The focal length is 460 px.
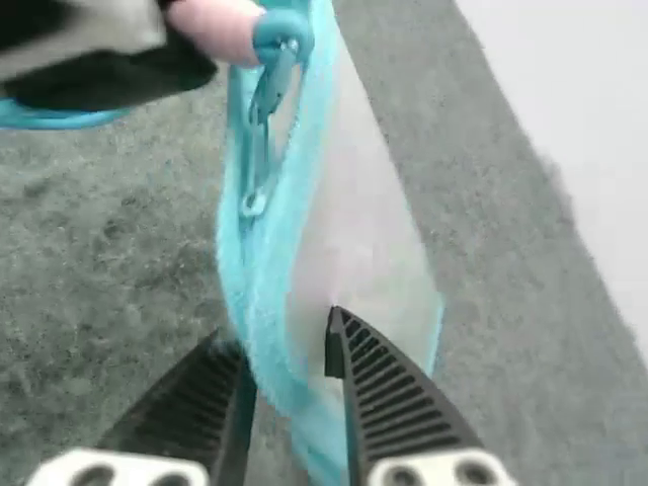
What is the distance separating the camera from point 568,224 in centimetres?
42.3

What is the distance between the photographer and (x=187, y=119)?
270 mm

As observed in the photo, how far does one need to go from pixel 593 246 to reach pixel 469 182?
147mm

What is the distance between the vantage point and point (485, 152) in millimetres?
400

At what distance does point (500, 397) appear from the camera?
316 mm

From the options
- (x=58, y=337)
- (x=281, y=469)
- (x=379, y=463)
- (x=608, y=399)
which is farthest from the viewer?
(x=608, y=399)

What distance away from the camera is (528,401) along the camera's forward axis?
0.328m

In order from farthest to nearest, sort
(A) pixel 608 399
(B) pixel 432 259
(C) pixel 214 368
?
(A) pixel 608 399
(B) pixel 432 259
(C) pixel 214 368

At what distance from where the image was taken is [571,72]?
15.94 inches

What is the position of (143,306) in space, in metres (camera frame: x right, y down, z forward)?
(-0.094, 0.031, 0.225)

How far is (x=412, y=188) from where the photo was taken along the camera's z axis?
1.122ft

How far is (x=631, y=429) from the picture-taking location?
37.2 centimetres

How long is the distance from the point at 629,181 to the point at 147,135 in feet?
1.259

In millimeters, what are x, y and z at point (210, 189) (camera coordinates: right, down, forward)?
(-71, -31, 262)

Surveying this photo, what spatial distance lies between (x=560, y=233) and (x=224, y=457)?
0.403 m

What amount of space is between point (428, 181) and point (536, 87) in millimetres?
168

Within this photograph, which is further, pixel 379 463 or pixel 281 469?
pixel 281 469

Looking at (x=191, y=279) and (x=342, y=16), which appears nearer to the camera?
(x=191, y=279)

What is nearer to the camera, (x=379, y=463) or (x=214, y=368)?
(x=379, y=463)

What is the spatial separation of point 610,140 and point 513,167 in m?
0.082

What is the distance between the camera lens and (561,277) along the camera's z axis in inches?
15.45

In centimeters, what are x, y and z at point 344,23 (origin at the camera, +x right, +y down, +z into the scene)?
(0.9, -17.7, 36.8)

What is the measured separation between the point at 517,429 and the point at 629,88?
28.7 centimetres
